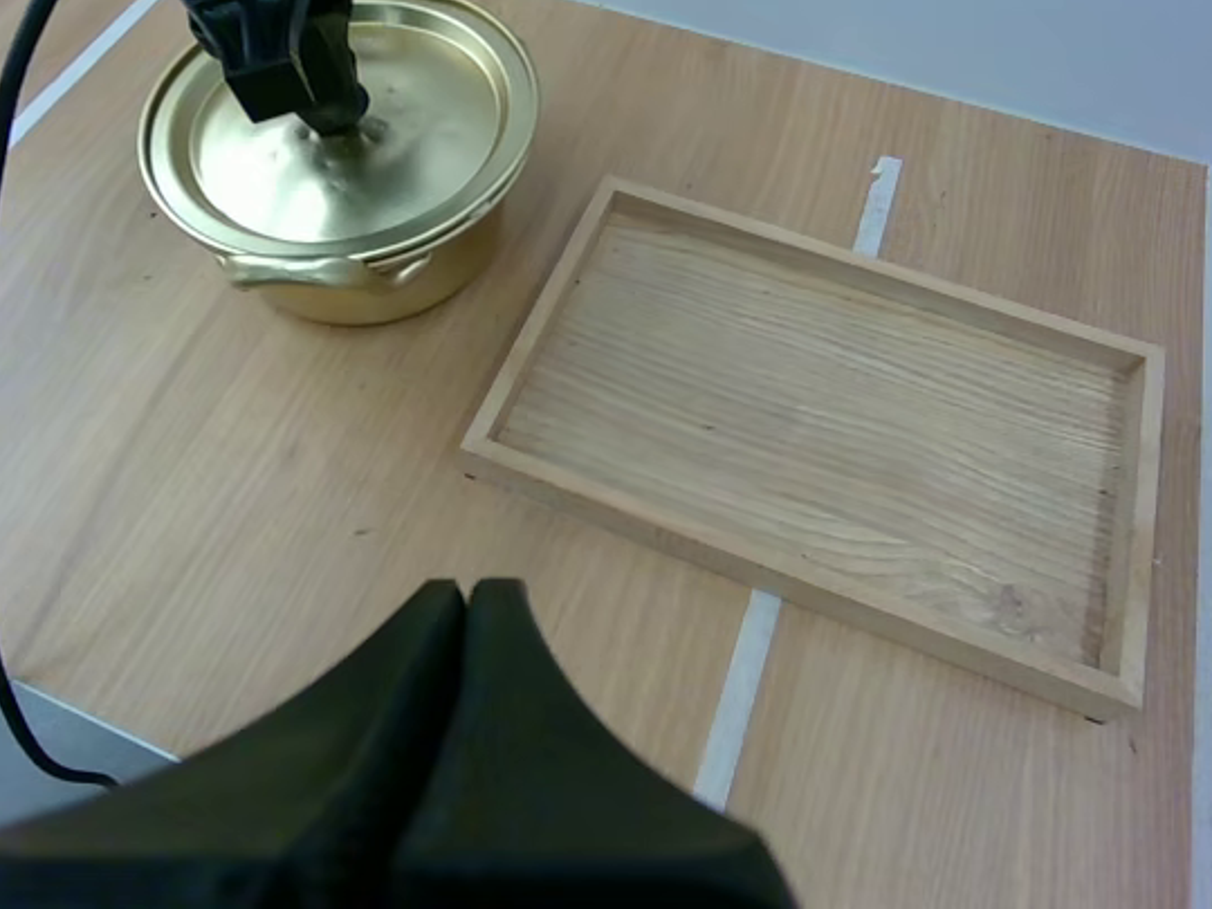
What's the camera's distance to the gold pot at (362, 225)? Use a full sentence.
From the lens, the gold pot at (362, 225) is about 34.5 centimeters away.
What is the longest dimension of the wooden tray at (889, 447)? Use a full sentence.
Along its longest axis, the wooden tray at (889, 447) measures 26.0 centimeters.
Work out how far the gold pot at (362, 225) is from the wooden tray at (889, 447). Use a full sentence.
The wooden tray at (889, 447) lies at a distance from the gold pot at (362, 225) of about 23.6 centimeters.
